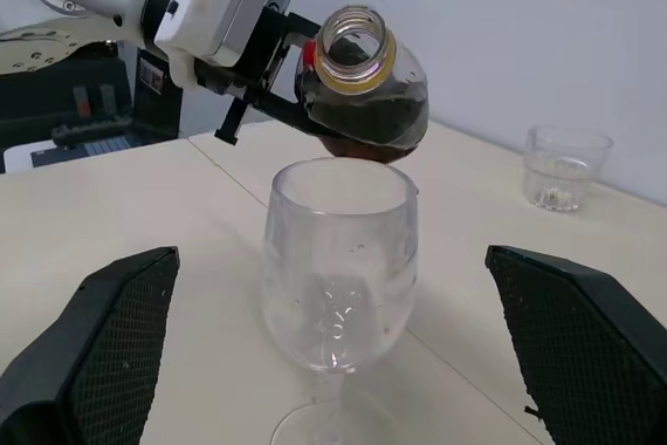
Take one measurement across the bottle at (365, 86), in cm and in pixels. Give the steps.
True span ≈ 5.2 cm
Edges: (311, 118), (414, 58)
Span in pixels = √((414 − 311)² + (118 − 58)²) = 119 px
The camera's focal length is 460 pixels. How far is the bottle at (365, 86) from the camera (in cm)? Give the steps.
Depth = focal length × true span ÷ span in pixels = 460 × 5.2 ÷ 119 = 20.1 cm
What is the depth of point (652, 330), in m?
0.064
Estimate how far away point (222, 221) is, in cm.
51.0
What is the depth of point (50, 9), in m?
0.231
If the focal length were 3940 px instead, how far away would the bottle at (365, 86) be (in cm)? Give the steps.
Depth = focal length × true span ÷ span in pixels = 3940 × 5.2 ÷ 119 = 172.2 cm
